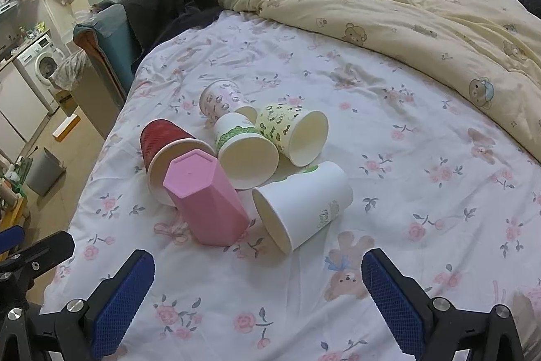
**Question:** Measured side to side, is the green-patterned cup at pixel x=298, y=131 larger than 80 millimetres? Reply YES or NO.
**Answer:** NO

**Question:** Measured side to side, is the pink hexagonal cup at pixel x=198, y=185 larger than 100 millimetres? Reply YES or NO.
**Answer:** NO

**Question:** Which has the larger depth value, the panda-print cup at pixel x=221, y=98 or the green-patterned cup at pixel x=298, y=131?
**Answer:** The panda-print cup

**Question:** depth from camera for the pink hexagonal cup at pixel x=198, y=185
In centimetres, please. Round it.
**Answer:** 20 centimetres

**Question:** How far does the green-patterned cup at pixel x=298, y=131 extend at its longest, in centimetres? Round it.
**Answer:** 9 centimetres

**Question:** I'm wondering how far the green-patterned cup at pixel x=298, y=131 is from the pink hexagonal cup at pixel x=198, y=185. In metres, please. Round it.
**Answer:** 0.13 metres

